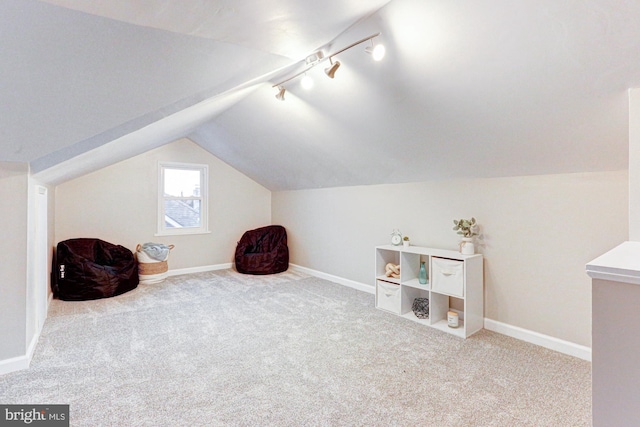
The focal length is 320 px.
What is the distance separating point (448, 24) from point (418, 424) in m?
2.20

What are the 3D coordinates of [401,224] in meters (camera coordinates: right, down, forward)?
(0.98, 0.13, 3.91)

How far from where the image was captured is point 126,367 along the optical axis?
2344 mm

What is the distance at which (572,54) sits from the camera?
1695mm

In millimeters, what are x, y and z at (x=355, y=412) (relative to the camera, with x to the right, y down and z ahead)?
(200, 1123, 1829)

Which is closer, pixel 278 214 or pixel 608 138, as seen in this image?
pixel 608 138

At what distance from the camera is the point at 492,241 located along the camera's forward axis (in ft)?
9.98

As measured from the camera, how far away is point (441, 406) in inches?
74.1

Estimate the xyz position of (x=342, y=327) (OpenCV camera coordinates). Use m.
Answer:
(0.21, 1.09, 3.09)

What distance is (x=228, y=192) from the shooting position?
19.4 feet

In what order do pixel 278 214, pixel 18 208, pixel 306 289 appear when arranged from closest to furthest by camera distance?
pixel 18 208, pixel 306 289, pixel 278 214

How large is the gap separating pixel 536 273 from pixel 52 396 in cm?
361

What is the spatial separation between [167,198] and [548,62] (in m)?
5.25

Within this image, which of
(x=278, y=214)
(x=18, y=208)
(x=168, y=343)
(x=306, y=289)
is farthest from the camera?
(x=278, y=214)

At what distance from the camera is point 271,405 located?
1903mm

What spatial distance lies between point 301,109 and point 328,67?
0.86m

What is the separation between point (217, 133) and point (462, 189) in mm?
3434

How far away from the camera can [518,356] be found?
8.20ft

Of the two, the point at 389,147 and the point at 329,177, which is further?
the point at 329,177

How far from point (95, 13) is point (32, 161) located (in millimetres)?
1627

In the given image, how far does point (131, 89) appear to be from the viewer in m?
1.75

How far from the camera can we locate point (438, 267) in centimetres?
311

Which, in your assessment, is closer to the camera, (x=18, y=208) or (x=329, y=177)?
(x=18, y=208)
